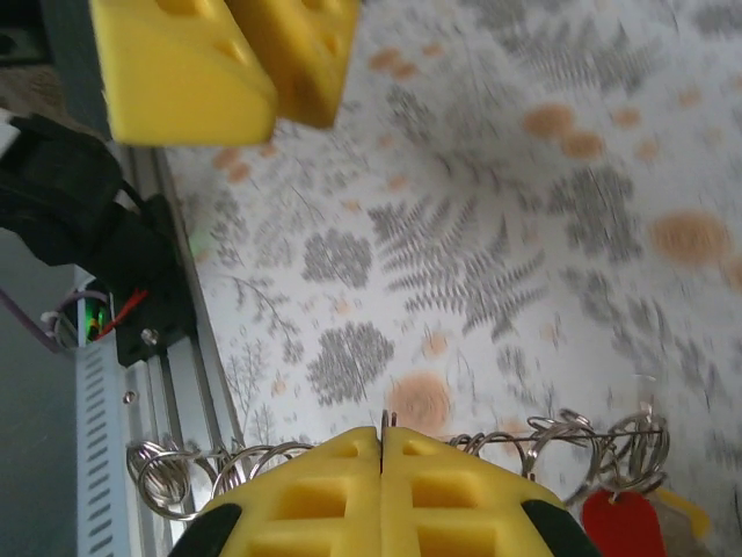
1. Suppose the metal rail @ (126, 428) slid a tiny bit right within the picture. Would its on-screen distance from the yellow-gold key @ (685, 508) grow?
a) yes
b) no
b
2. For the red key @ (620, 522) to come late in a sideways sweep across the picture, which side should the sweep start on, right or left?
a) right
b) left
b
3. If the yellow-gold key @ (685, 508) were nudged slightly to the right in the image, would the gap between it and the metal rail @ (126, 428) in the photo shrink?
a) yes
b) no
b
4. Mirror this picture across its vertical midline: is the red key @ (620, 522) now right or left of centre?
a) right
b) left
b
